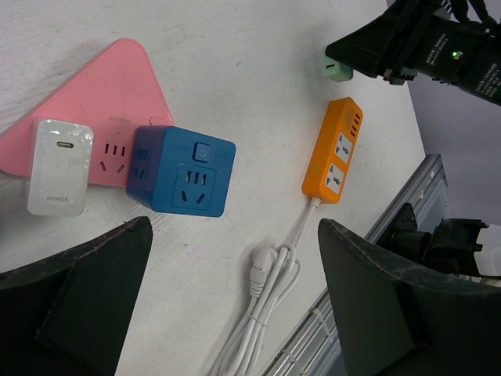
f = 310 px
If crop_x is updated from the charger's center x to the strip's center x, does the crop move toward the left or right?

right

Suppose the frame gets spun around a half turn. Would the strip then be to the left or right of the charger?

left

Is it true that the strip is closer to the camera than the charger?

no

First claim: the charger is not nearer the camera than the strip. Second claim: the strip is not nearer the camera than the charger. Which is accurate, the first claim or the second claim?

the second claim

